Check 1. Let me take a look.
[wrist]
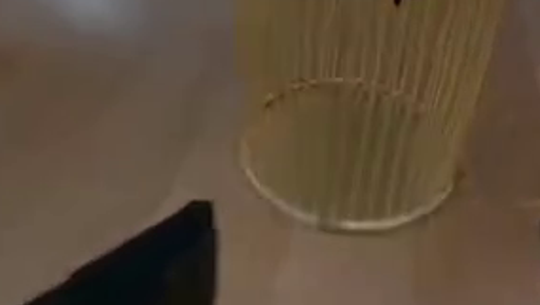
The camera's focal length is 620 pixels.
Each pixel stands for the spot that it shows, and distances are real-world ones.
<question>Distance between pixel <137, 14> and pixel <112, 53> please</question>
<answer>About 3.4 cm apart.</answer>
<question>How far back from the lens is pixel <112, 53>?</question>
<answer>Somewhere near 27.4 cm.</answer>
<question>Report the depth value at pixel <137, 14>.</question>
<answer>Its depth is about 29.8 cm.</answer>
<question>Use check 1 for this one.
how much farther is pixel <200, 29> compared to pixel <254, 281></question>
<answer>My estimate is 10.2 cm.</answer>
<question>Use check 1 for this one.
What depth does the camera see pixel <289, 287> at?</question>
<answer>Its depth is about 18.6 cm.</answer>
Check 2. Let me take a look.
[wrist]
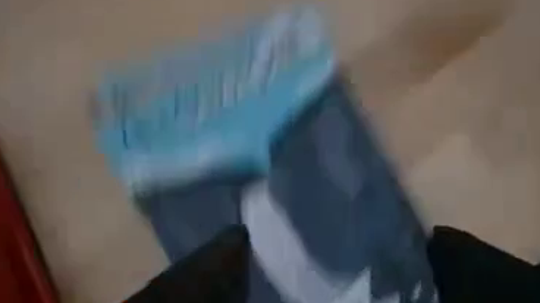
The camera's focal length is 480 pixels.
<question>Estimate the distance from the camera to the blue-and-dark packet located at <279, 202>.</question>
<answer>It's about 31.3 cm away.</answer>
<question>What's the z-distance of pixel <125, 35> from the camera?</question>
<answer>Maybe 31.9 cm.</answer>
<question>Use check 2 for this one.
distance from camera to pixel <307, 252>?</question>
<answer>31.0 cm, roughly.</answer>
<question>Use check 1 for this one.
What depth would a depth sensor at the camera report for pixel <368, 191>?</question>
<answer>19.6 cm.</answer>
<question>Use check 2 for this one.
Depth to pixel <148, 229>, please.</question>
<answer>Around 32.6 cm.</answer>
